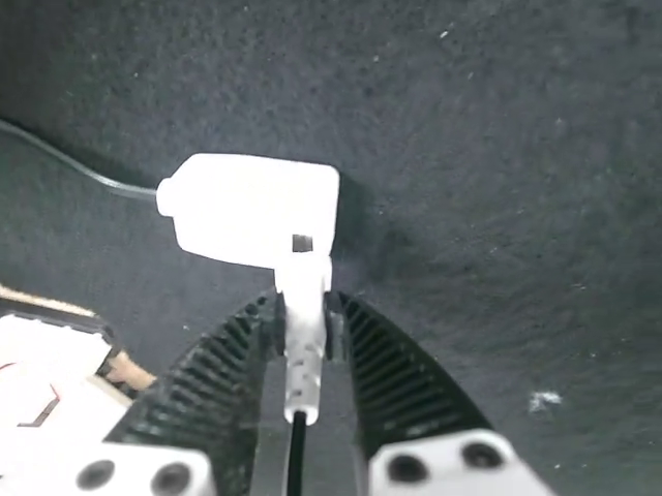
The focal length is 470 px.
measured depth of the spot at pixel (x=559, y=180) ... 5.2 inches
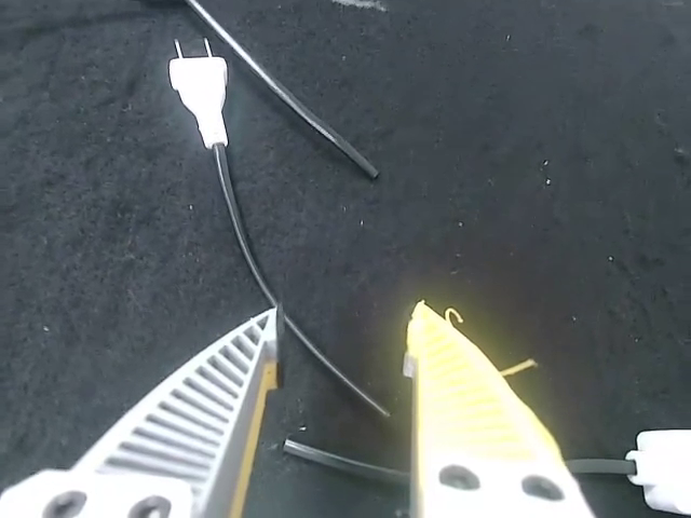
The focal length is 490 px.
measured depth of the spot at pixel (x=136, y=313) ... 6.8 inches
